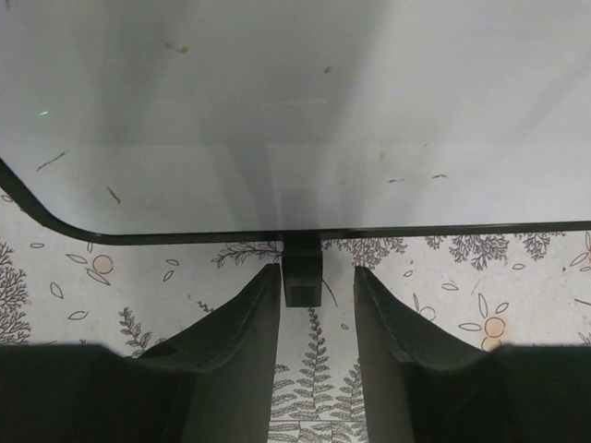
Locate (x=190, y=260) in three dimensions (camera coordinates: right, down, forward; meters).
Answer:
(-0.040, 0.015, 0.157)

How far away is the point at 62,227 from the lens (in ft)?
0.406

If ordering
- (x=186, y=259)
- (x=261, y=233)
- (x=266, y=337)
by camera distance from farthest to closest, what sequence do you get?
(x=186, y=259) → (x=261, y=233) → (x=266, y=337)

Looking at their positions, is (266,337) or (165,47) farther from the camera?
(266,337)

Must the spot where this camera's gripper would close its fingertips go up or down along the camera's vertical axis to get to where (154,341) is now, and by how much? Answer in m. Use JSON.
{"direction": "down", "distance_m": 0.026}

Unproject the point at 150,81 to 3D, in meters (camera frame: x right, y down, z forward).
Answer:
(-0.029, -0.028, 0.082)

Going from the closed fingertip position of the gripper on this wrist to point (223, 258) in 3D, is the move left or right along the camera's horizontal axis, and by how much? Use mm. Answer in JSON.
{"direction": "left", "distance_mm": 37}

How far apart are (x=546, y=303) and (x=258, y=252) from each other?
12.8cm

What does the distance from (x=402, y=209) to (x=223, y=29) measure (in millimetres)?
77

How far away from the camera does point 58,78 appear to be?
0.082 metres

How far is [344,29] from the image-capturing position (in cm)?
7.3

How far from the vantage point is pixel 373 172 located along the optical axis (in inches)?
4.27

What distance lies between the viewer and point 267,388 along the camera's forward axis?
4.28 inches

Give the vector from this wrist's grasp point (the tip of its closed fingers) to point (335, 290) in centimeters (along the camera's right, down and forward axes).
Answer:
(0.7, 0.8, 1.2)

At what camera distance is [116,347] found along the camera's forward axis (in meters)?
0.156

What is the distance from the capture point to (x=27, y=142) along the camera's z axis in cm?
9.6

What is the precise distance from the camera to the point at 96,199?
116 millimetres

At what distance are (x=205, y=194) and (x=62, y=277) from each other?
0.079 meters

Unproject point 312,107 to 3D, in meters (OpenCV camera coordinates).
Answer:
(0.004, -0.025, 0.088)

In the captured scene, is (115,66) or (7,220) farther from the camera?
(7,220)

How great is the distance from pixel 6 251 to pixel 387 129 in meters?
0.145

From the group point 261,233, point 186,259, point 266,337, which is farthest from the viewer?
point 186,259

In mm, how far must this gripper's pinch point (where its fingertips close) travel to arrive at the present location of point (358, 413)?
63

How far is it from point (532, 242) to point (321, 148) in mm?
120

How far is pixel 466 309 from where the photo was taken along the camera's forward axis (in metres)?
0.164

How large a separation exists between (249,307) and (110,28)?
2.60 inches

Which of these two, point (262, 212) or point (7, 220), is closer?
point (262, 212)
